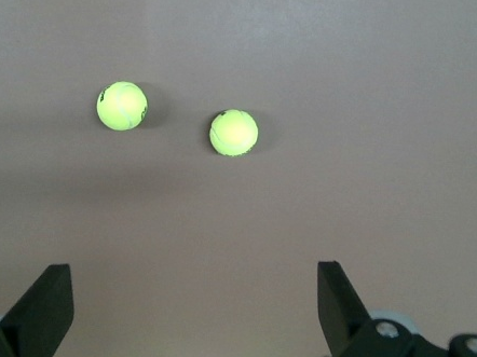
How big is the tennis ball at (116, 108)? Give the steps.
Actual span ≈ 6.6 cm
Opposite edges: (99, 117), (144, 95)
Span in pixels = sqrt((144 - 99)^2 + (117 - 95)^2) = 50 px
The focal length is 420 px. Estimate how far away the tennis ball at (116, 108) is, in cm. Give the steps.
Depth = focal length * actual span / span in pixels = 420 * 6.6 / 50 = 55.4 cm
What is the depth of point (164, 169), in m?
0.628
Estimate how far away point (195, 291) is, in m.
0.660
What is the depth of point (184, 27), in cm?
59.6
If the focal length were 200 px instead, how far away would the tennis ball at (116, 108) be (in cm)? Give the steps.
Depth = focal length * actual span / span in pixels = 200 * 6.6 / 50 = 26.4 cm
